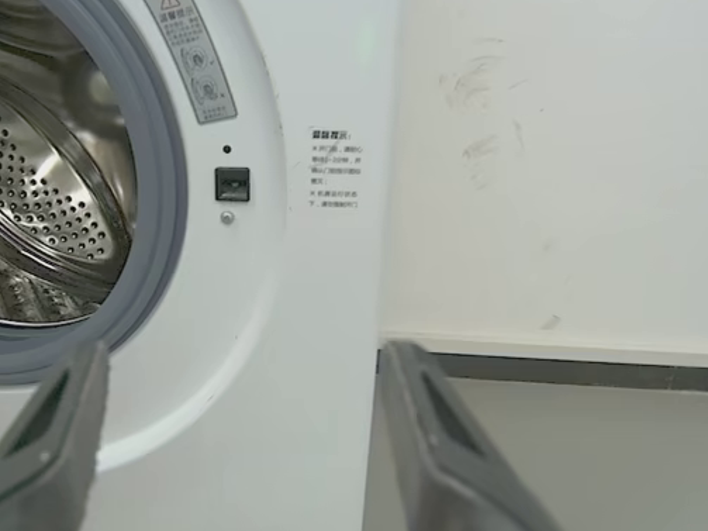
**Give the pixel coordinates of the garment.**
No garment in view, so I can't say.

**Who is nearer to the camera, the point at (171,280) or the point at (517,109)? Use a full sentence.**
The nearer to the camera, of the point at (171,280) and the point at (517,109), is the point at (171,280).

